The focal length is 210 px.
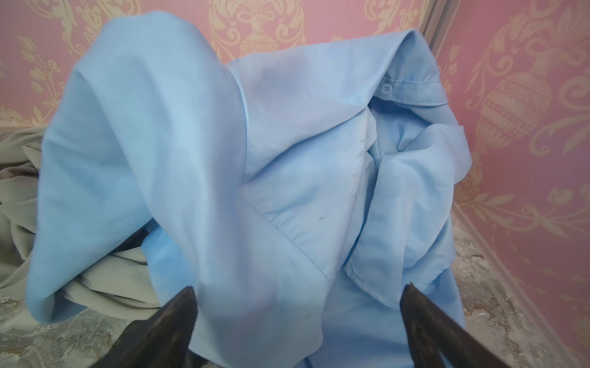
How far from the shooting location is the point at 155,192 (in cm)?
11.0

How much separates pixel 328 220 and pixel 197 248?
0.257 ft

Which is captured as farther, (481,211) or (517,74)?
(481,211)

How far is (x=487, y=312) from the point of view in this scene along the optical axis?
0.21 m

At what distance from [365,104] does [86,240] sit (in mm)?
242

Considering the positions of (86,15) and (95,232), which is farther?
(86,15)

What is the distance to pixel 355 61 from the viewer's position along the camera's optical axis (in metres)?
0.19

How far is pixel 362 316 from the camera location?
0.672 ft

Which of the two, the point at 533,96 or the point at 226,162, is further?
the point at 533,96

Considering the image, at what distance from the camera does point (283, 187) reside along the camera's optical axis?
137 mm

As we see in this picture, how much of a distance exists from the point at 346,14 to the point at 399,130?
0.24 meters

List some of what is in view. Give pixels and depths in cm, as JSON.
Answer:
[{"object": "blue shirt", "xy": [287, 143], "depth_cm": 13.6}]

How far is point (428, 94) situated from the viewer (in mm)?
222

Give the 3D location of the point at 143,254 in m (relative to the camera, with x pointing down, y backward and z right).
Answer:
(0.061, -0.177, -0.131)

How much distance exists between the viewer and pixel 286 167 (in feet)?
0.47

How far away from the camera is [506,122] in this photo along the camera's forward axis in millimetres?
285

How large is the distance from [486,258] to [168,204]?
35.7 centimetres

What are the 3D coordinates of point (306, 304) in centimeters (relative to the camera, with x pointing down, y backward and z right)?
(6.8, -12.0, 0.6)
